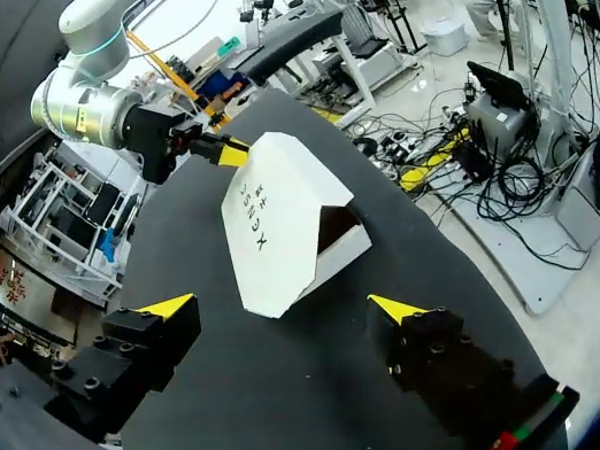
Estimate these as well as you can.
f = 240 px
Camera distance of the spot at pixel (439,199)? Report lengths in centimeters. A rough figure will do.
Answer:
It's roughly 93 cm from the lens.
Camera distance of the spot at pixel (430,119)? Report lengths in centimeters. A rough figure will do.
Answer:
It's roughly 123 cm from the lens.
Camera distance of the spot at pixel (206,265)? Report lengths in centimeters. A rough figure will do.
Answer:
It's roughly 38 cm from the lens.
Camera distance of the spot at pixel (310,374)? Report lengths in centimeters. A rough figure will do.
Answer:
It's roughly 20 cm from the lens.
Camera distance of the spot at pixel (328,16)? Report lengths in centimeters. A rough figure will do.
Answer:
It's roughly 102 cm from the lens.
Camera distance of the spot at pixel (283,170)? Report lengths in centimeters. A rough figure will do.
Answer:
It's roughly 26 cm from the lens.
